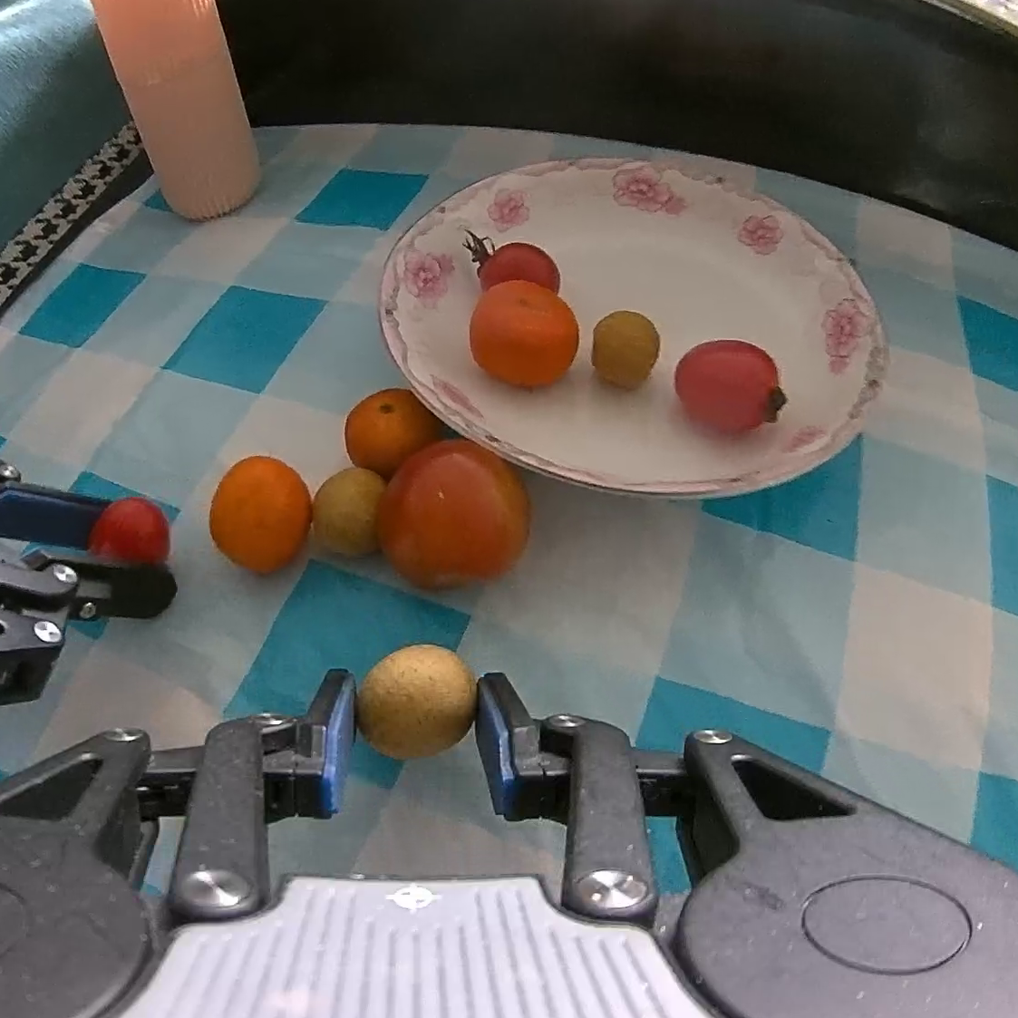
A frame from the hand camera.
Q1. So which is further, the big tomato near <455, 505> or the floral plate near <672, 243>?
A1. The floral plate

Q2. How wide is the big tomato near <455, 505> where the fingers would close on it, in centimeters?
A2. 4.2 centimeters

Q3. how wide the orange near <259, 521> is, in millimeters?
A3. 31 millimeters

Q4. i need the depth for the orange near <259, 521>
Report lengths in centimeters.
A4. 19.5 centimeters

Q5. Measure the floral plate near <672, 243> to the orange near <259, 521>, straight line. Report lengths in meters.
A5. 0.206 meters

